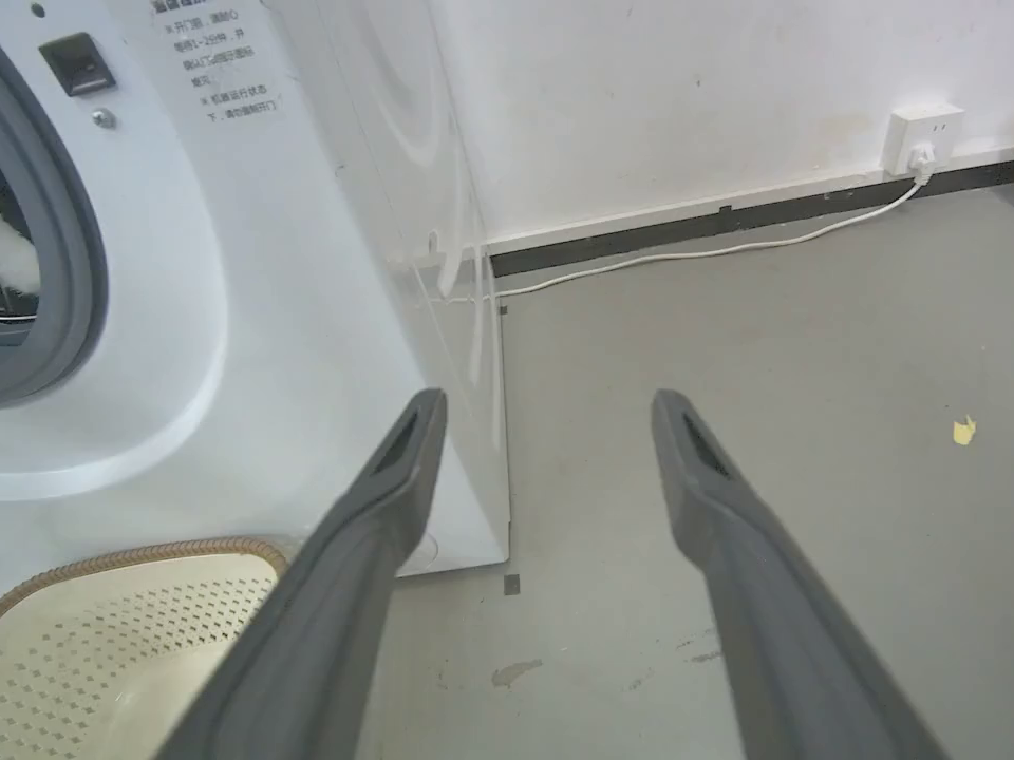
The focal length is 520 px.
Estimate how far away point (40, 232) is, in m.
0.255
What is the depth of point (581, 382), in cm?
69.5
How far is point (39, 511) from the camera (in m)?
0.388
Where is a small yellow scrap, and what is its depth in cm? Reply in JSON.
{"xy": [962, 434], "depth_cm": 54.6}
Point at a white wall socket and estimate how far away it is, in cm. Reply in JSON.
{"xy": [924, 122], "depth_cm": 73.7}
